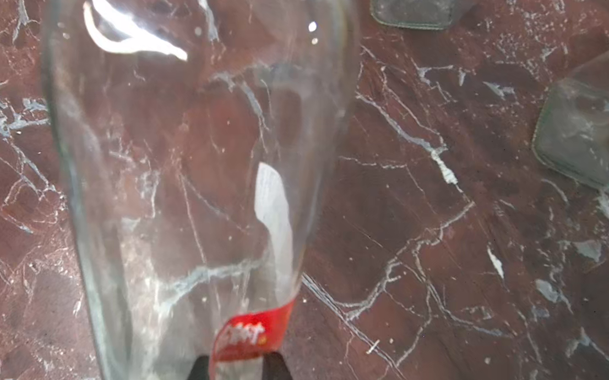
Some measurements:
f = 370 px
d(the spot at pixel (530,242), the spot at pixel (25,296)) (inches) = 11.3
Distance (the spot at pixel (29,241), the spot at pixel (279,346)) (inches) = 6.2
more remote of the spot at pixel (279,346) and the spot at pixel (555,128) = spot at pixel (555,128)
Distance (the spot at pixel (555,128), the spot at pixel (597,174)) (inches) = 1.2
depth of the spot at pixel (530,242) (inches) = 9.2
